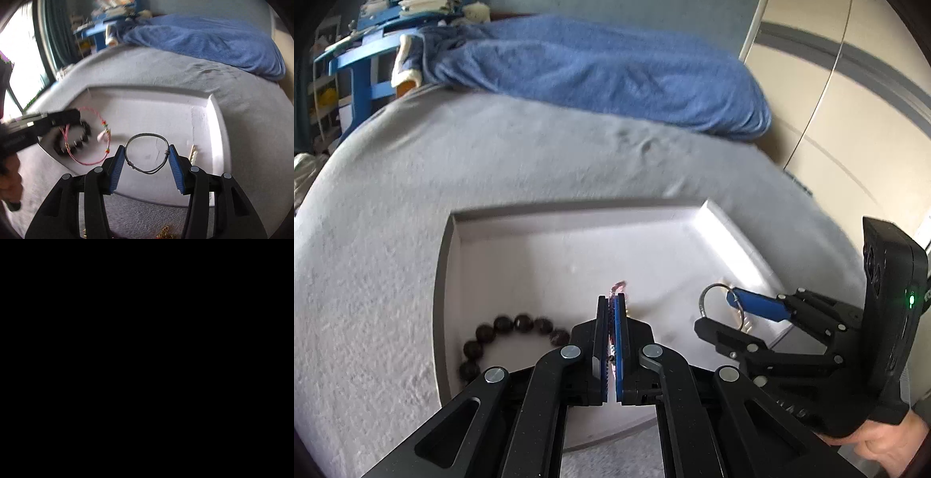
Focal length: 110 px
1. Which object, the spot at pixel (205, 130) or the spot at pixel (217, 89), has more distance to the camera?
The spot at pixel (217, 89).
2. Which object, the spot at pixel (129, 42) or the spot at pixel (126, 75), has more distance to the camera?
The spot at pixel (129, 42).
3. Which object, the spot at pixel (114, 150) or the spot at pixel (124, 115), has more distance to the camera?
The spot at pixel (124, 115).
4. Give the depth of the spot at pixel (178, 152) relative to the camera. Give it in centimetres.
15.1 cm.
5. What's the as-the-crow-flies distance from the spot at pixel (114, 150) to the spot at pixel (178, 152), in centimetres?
9.3 cm.
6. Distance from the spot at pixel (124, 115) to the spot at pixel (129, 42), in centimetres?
72.9 cm.
